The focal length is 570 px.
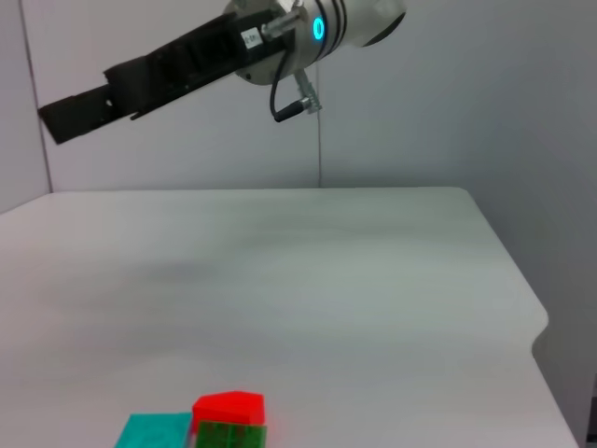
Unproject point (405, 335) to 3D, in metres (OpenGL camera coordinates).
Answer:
(0.075, -0.072, -0.379)

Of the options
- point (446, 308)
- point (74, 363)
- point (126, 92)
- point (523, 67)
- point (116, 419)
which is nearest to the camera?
point (126, 92)

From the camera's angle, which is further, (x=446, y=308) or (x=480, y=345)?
(x=446, y=308)

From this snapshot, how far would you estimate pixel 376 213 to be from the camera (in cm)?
65.8

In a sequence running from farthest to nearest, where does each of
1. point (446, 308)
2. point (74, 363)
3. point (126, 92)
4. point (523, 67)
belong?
1. point (523, 67)
2. point (446, 308)
3. point (74, 363)
4. point (126, 92)

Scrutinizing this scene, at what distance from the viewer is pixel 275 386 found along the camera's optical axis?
326mm

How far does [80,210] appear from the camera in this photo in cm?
73.0

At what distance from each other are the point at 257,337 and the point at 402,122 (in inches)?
18.78

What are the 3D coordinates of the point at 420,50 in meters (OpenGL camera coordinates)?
(0.165, 0.230, -0.742)

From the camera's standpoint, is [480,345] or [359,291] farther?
[359,291]

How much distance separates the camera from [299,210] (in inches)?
26.91

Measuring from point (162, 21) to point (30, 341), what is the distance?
499mm

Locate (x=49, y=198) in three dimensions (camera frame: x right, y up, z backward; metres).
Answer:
(-0.339, 0.041, -0.800)

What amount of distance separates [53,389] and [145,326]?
8.4 centimetres

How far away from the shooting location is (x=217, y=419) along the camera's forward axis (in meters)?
0.276

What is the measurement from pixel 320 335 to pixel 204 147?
48.0 centimetres

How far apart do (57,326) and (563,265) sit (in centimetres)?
68.5

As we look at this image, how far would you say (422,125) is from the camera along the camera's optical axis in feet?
2.528

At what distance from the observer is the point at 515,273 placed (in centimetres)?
47.5

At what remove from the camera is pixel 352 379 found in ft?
1.083

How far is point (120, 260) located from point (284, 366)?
0.256m

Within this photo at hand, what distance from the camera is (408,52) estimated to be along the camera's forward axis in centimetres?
74.3
